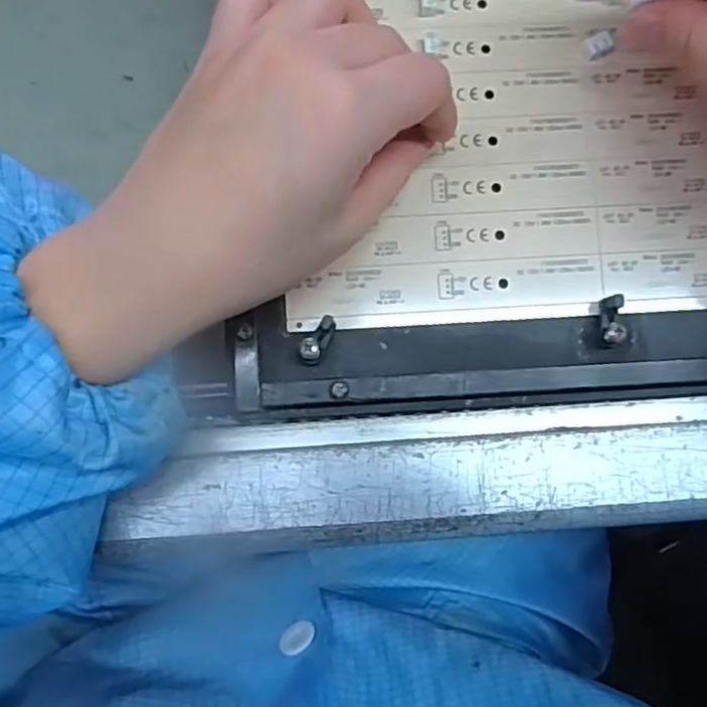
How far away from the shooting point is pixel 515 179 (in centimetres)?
26.7

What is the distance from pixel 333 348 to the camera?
10.29 inches

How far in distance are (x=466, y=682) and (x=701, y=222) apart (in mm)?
227

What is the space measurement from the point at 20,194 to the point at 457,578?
1.159 ft

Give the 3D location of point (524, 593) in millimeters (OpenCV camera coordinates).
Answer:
(123, 171, 448)

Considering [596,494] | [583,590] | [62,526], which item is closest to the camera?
[62,526]

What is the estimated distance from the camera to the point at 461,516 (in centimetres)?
24.4

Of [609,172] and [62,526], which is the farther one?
[609,172]

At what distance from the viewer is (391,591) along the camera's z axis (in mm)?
435

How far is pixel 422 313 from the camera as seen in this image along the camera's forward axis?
0.26 metres

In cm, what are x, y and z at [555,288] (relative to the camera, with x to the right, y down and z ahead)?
(8.5, -2.7, 26.3)

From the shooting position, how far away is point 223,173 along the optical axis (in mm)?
193

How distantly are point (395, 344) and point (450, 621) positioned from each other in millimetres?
254

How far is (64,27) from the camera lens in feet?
1.27

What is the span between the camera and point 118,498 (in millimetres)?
248

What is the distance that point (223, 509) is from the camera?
0.25 metres

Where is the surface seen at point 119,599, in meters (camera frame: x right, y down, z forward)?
(-0.166, 0.178, 0.469)

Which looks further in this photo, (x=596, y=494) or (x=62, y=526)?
(x=596, y=494)

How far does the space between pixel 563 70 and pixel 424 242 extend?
0.311 ft

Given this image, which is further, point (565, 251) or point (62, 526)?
point (565, 251)

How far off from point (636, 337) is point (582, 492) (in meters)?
0.07

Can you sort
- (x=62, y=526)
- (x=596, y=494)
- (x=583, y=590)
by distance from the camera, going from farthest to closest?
(x=583, y=590), (x=596, y=494), (x=62, y=526)

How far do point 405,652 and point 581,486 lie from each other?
0.14 metres
